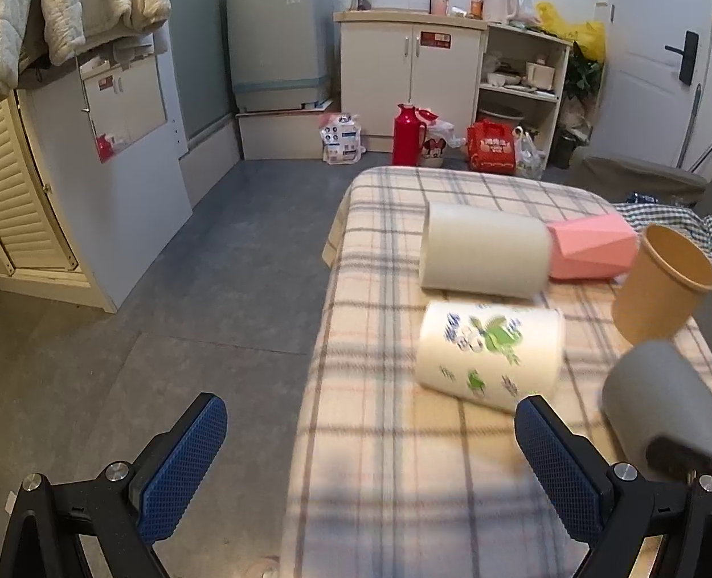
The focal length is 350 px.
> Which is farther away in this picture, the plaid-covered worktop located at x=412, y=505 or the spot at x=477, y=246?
spot at x=477, y=246
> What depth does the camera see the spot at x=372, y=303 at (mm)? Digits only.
280
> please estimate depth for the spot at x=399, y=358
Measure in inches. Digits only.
9.5
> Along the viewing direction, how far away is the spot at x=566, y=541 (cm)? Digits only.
13.7
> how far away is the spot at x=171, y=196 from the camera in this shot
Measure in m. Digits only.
1.254
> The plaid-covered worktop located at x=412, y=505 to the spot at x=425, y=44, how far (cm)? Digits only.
184.3
